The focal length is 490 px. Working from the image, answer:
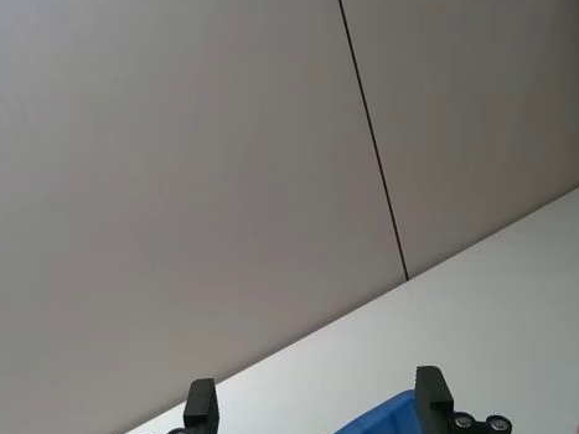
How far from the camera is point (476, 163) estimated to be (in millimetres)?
675

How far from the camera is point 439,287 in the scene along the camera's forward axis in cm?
60.7

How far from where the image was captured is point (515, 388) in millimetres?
411

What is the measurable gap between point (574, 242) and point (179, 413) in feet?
1.708

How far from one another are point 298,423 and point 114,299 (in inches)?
8.45

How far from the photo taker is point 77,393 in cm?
47.6

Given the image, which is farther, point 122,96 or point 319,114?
point 319,114

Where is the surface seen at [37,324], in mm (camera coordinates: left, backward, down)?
(235, -452, 100)

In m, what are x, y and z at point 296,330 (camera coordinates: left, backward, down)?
(-0.009, -0.589, 0.137)

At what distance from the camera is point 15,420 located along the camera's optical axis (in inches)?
17.80

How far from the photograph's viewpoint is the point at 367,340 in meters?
0.539

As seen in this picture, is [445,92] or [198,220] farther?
[445,92]

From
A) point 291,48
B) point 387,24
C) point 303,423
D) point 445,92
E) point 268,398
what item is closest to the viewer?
point 303,423

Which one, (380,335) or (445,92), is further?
(445,92)

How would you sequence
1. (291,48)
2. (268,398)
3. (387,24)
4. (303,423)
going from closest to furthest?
(303,423)
(268,398)
(291,48)
(387,24)

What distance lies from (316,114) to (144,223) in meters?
0.227

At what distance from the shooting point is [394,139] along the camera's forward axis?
61.1 centimetres

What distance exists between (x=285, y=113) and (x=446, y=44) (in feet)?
0.793

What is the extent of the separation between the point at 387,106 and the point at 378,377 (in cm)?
32.0

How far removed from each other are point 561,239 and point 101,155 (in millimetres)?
568

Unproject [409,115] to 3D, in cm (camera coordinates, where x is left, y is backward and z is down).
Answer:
(-15.1, -61.5, -12.7)

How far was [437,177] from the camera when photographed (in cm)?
64.8

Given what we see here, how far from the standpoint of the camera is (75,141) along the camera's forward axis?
1.492 ft
